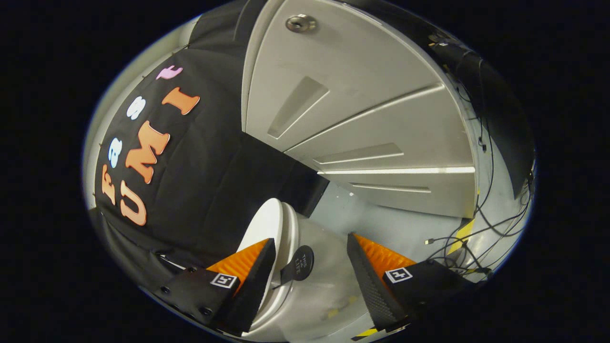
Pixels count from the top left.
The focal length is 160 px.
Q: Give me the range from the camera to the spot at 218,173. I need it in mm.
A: It's 856 mm away.
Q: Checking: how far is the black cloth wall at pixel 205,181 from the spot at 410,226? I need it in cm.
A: Just about 109.1 cm.
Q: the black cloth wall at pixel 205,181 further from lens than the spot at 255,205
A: No
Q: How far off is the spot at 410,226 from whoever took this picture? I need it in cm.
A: 44.4 cm, roughly.
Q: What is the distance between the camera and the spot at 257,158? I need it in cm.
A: The depth is 95.8 cm.
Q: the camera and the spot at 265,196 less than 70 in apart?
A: Yes
